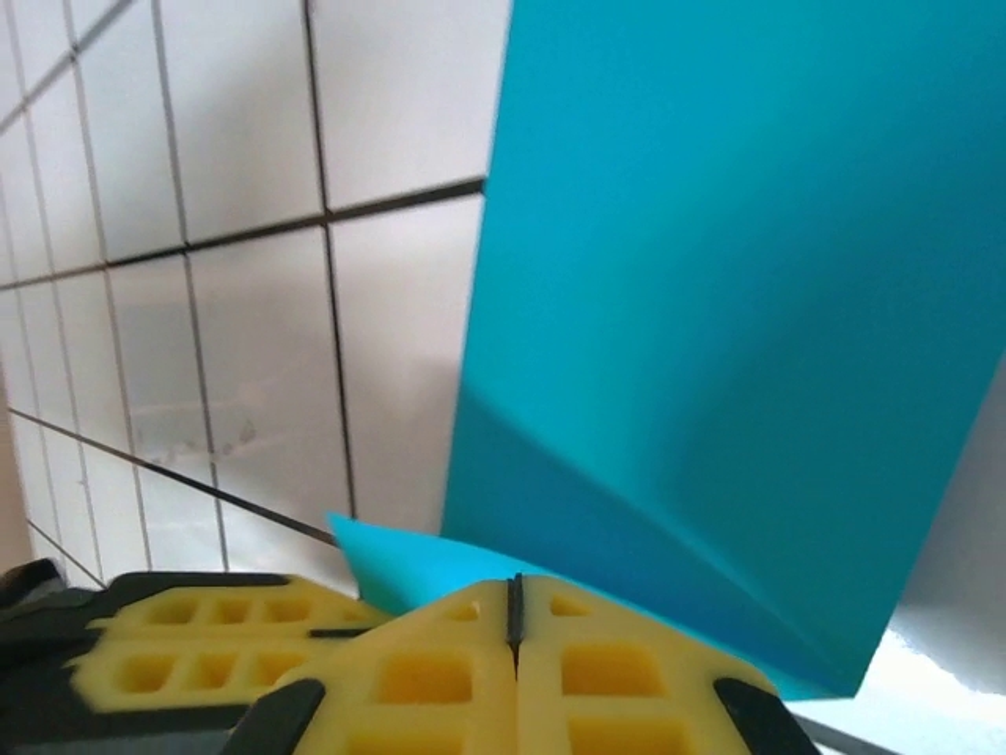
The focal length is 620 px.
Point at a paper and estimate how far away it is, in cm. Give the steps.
Pixel: (739, 283)
Endpoints: (481, 230), (980, 404)
Apparent size = √((980 − 481)² + (404 − 230)²) = 528 px
Real size ≈ 9.5 cm
Depth = focal length × real size / apparent size = 620 × 9.5 / 528 = 11.2 cm
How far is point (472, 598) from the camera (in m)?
0.08
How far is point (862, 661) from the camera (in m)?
0.10
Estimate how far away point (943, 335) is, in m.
0.09
